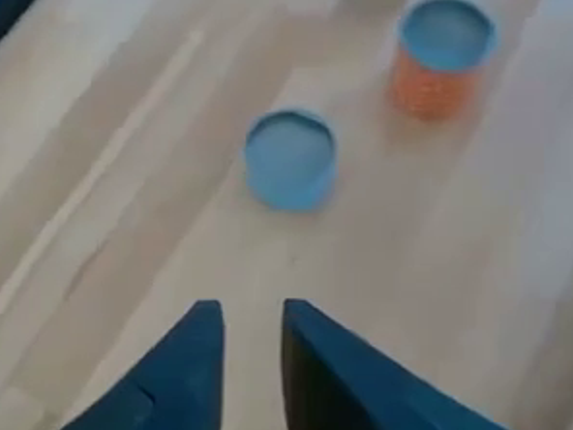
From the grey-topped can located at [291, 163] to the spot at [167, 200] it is 9.4 centimetres.
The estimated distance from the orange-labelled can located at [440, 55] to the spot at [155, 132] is 21.2 centimetres.
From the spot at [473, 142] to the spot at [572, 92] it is 8.6 centimetres.
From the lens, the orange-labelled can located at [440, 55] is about 45.0 centimetres away.
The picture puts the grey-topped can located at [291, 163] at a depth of 44.4 centimetres.
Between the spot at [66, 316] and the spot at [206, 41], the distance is 25.1 centimetres.
